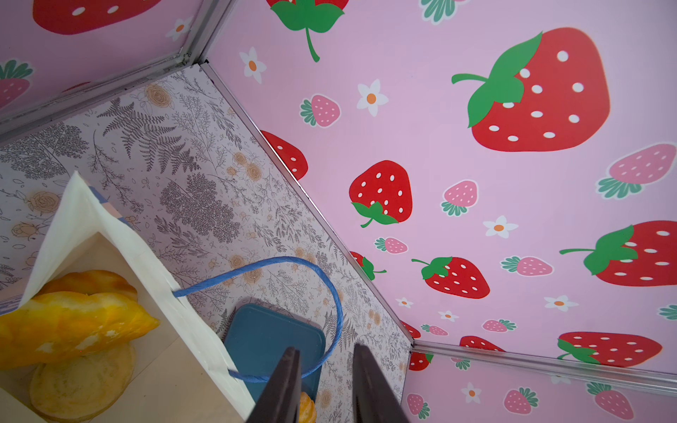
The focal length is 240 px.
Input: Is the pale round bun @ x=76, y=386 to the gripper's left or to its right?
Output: Confirmed: left.
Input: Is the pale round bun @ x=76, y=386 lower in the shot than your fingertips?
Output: Yes.
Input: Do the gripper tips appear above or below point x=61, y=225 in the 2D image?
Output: In the 2D image, the gripper tips are below point x=61, y=225.
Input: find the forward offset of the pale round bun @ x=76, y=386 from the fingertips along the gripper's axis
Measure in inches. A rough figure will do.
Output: 4 inches.
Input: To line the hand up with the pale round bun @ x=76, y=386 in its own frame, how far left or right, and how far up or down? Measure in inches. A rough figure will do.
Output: Move the gripper 11 inches left and 7 inches down.
